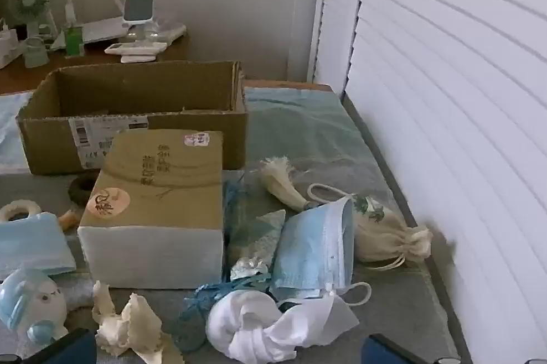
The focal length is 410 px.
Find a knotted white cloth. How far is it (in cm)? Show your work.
Location: (267, 328)
Edges: (206, 327), (351, 329)
Span in the image = sqrt((351 - 206)^2 + (329 - 327)^2) = 145 px
True span: about 9.0 cm
Distance from the camera = focal length * true span / span in the image = 410 * 9.0 / 145 = 25.4 cm
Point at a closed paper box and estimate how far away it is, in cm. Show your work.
Location: (156, 214)
Edges: (84, 209), (222, 209)
Span in the image = 222 - 84 = 138 px
True span: about 9.2 cm
Distance from the camera = focal length * true span / span in the image = 410 * 9.2 / 138 = 27.3 cm
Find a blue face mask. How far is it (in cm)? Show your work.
Location: (314, 250)
Edges: (276, 248), (354, 248)
Span in the image = 354 - 276 = 78 px
True span: about 5.3 cm
Distance from the camera = focal length * true span / span in the image = 410 * 5.3 / 78 = 27.9 cm
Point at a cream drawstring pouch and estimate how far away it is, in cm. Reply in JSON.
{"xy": [389, 237], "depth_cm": 29.2}
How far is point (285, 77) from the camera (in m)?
1.08
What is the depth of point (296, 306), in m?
0.24
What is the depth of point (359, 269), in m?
0.31
